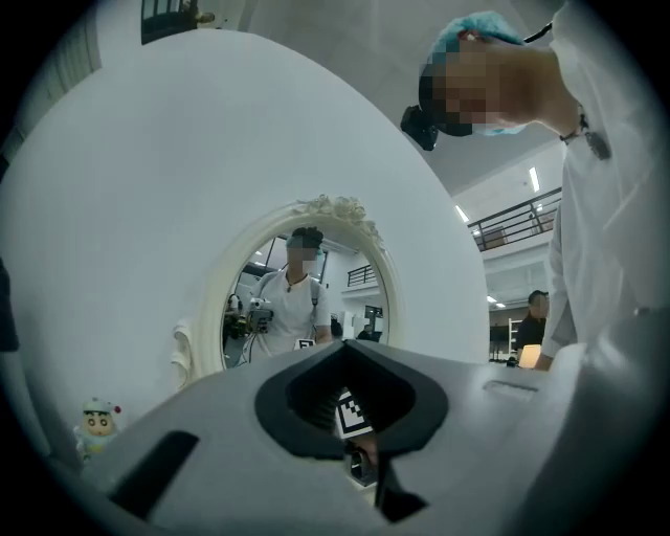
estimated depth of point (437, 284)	67 cm.
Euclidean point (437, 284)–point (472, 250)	102 cm.
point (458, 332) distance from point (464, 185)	469 cm.
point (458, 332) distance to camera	71 cm.
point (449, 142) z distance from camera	281 cm.
